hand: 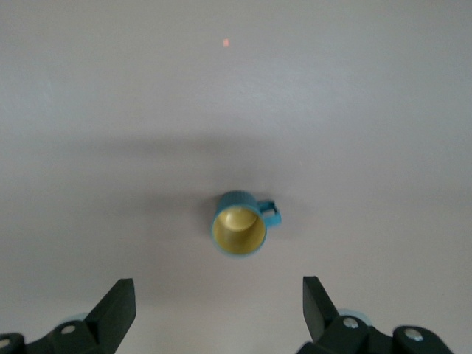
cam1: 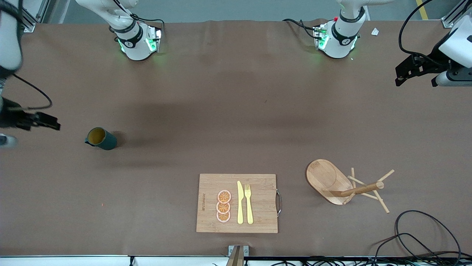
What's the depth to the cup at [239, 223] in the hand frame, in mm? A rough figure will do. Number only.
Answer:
508
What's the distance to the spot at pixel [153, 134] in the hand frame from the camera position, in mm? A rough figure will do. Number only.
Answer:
481
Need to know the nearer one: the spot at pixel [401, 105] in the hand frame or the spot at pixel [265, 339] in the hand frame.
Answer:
spot at pixel [401, 105] in the hand frame
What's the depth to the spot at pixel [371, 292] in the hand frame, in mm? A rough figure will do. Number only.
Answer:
536
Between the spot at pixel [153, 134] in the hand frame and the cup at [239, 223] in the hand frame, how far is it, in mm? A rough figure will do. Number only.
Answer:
213
